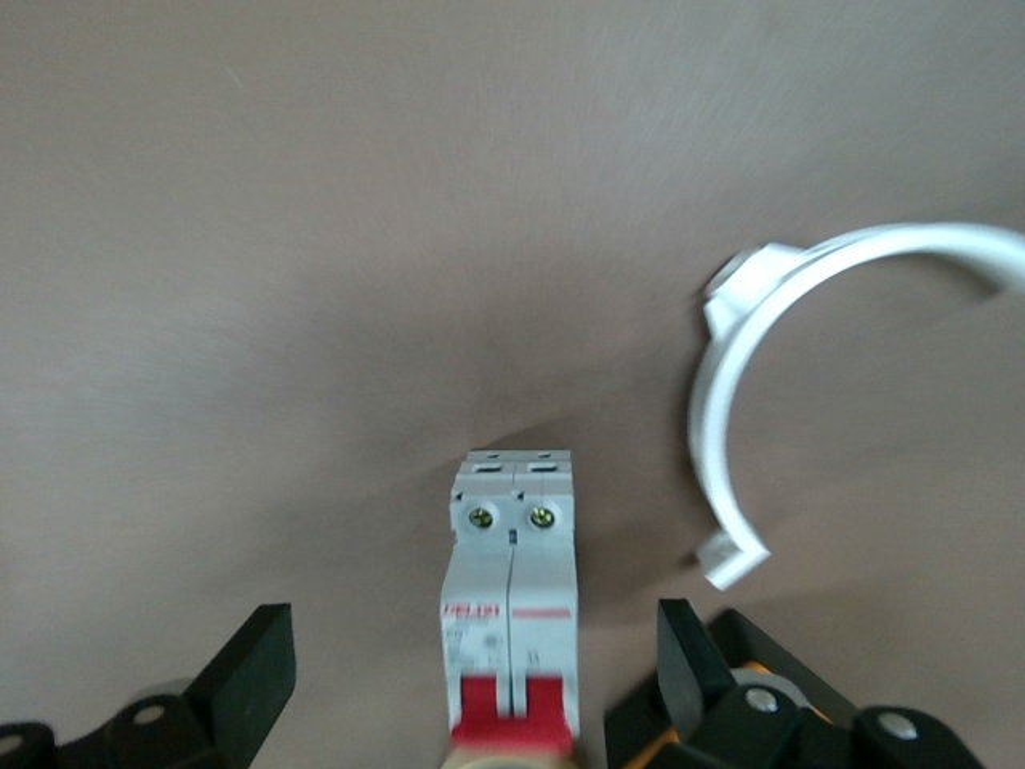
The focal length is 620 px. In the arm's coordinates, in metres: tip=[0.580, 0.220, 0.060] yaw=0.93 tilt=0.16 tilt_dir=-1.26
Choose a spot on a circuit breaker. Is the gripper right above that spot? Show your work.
Circuit breaker: pixel (510, 609)
Where the gripper would land: (476, 610)
Offset right in the image ≈ 0.009 m
Offset up in the image ≈ 0.001 m
Image right, in the arm's axes = (cos(yaw), sin(yaw)) = (cos(0.93), sin(0.93)) = (0.598, 0.802)
Image up, in the arm's axes = (-sin(yaw), cos(yaw)) = (-0.802, 0.598)
Move = offset right * image right + offset up * image up = 0.009 * (0.598, 0.802) + 0.001 * (-0.802, 0.598) = (0.005, 0.008) m
Target = tip + move = (0.580, 0.220) + (0.005, 0.008) = (0.585, 0.228) m
Length of the move = sqrt(0.005^2 + 0.008^2) = 0.009 m
Lined up (within 0.02 m)? 0.009 < 0.02, so yes
